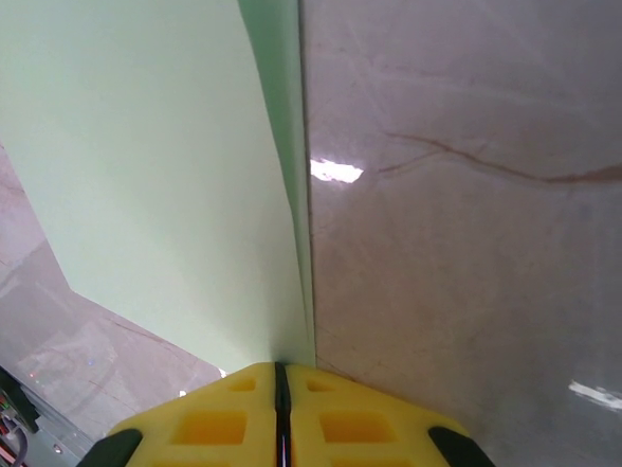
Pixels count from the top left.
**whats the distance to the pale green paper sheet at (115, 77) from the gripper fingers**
Something like 71 mm.

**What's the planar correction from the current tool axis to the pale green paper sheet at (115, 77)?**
Go 29 mm to the left and 64 mm up.

